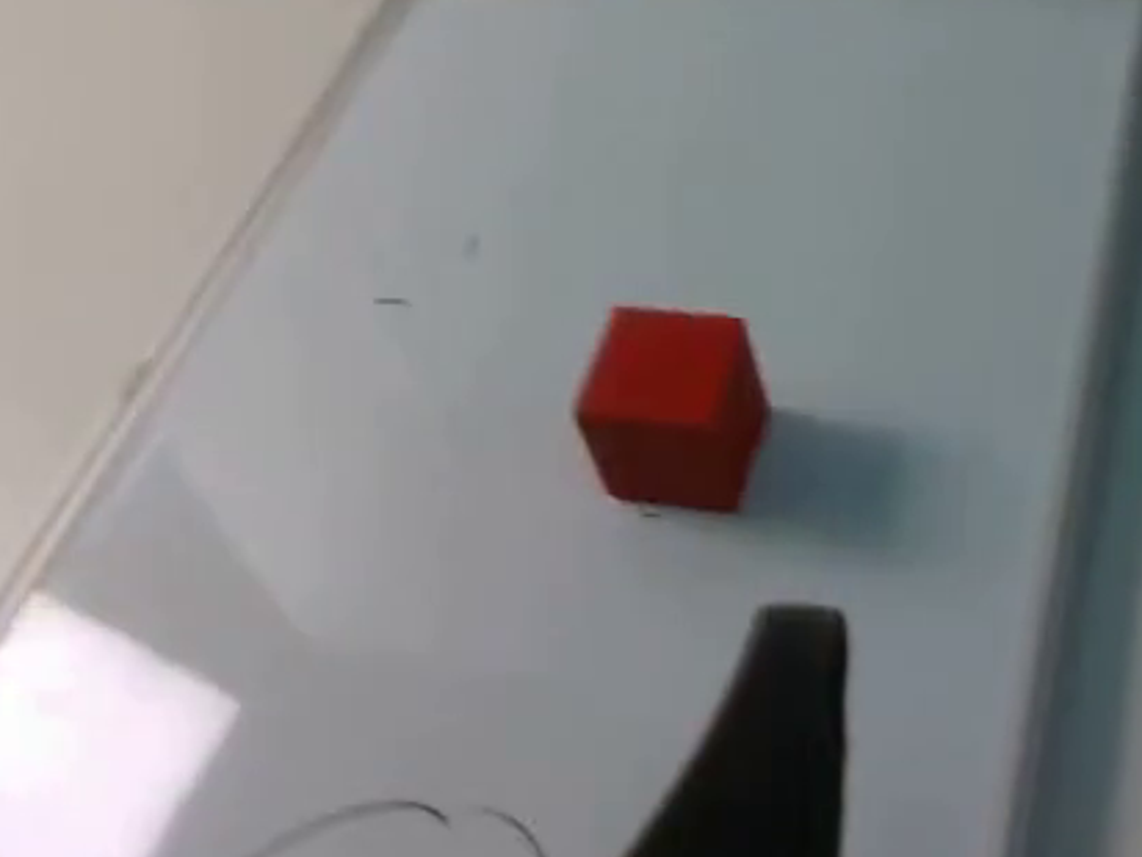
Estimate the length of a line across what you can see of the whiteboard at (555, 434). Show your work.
Physical size ≈ 36.5 cm
Edge pixels: (152, 414), (1085, 461)
Apparent size = √((1085 - 152)² + (461 - 414)²) = 934 px
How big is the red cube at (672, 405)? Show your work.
Physical size ≈ 6.8 cm
Edge pixels: (661, 505), (683, 313)
Apparent size = √((683 - 661)² + (505 - 313)²) = 193 px
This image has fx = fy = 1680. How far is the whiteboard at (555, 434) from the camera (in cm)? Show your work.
Distance = focal length × physical size / apparent size = 1680 × 36.5 / 934 = 65.7 cm
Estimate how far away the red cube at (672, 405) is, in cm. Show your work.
Distance = focal length × physical size / apparent size = 1680 × 6.8 / 193 = 59.2 cm
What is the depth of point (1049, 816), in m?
0.501
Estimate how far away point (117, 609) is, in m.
0.608
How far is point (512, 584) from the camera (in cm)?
58.4
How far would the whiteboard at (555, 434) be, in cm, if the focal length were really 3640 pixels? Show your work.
Distance = focal length × physical size / apparent size = 3640 × 36.5 / 934 = 142.2 cm
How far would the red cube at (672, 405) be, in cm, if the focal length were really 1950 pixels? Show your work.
Distance = focal length × physical size / apparent size = 1950 × 6.8 / 193 = 68.7 cm
